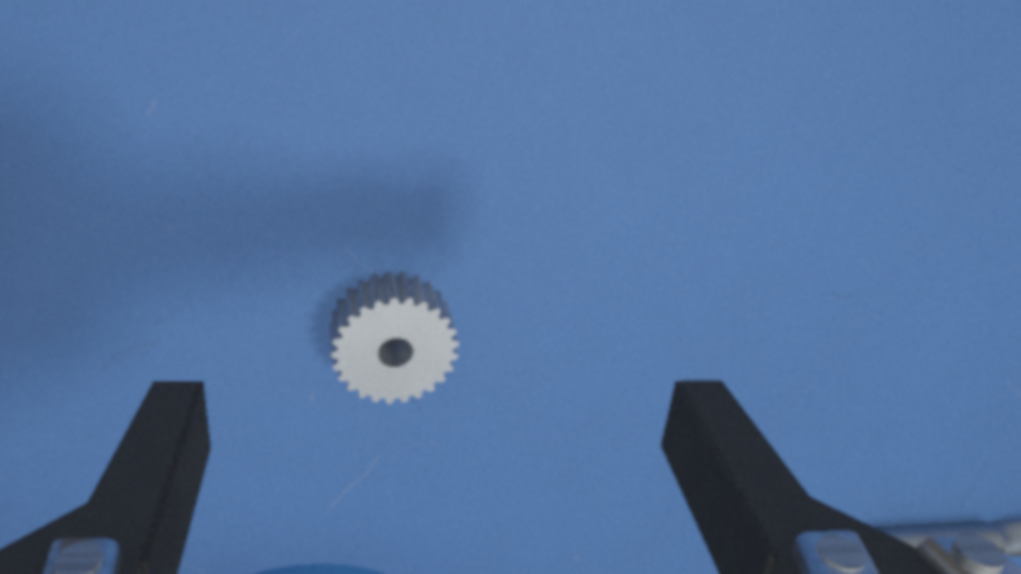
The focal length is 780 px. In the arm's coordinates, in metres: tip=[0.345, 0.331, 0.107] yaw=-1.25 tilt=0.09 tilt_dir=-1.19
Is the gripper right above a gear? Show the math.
Gear: pixel (385, 318)
Where the gripper would land: (389, 199)
Error right in the picture ~ -0.002 m
Error up in the picture ~ -0.025 m
Picture right, in the arm's axes = (cos(yaw), sin(yaw)) = (cos(-1.25), sin(-1.25)) = (0.315, -0.949)
Picture up, in the arm's axes = (-sin(yaw), cos(yaw)) = (0.949, 0.315)
Move = error right * picture right + error up * picture up = -0.002 * (0.315, -0.949) + (-0.025) * (0.949, 0.315) = (-0.024, -0.006) m
Target = tip + move = (0.345, 0.331) + (-0.024, -0.006) = (0.321, 0.325) m
Length of the move = sqrt((-0.024)**2 + (-0.006)**2) = 0.025 m
Lined up (within 0.02 m)? 0.025 >= 0.02, so no
